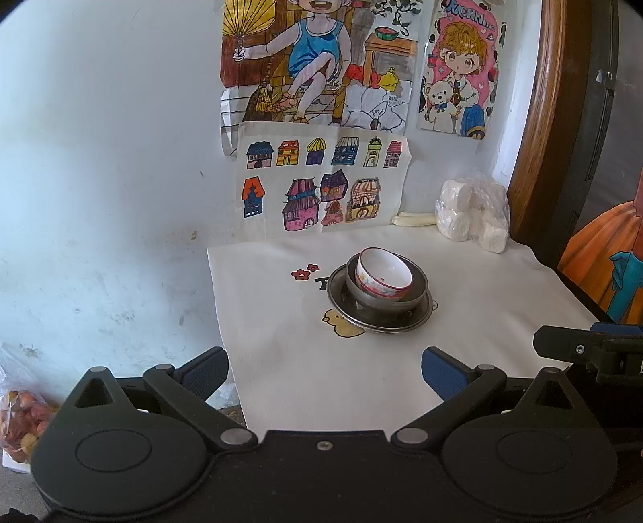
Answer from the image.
Q: distance camera the spot at pixel column 552, row 223
A: 29.1 inches.
Q: how far behind the spot at pixel column 91, row 391, depth-wise, is the spot at pixel column 228, row 196?
A: 17.6 inches.
Q: the spot at pixel column 222, row 182 or the spot at pixel column 252, row 405 nearer to camera
A: The spot at pixel column 252, row 405.
Q: Straight-line distance, the spot at pixel column 222, row 182 to the spot at pixel column 252, row 405?
A: 14.8 inches.
Q: I'd like the distance from the camera to the spot at pixel column 271, row 181.
A: 21.1 inches.
Q: Judge whether the spot at pixel column 378, row 325 lies more than 8 inches away from the camera.
A: Yes.
Q: Next, the distance between the spot at pixel column 552, row 223 and the spot at pixel column 228, row 196.
A: 36.6 inches.
